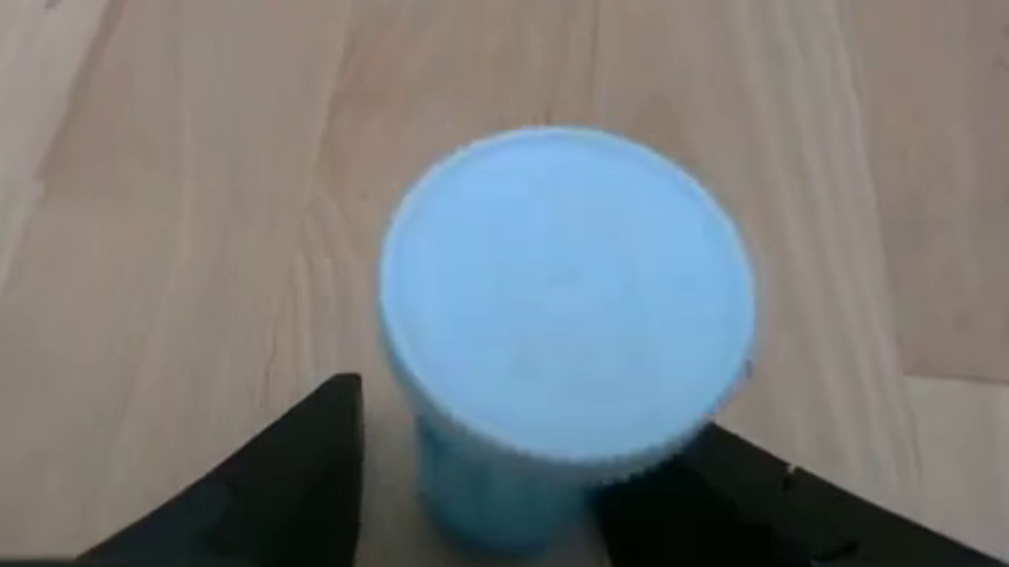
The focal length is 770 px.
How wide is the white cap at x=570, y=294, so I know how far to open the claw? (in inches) 1.0 in
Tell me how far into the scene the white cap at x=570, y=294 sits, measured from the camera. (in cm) 5.3 cm
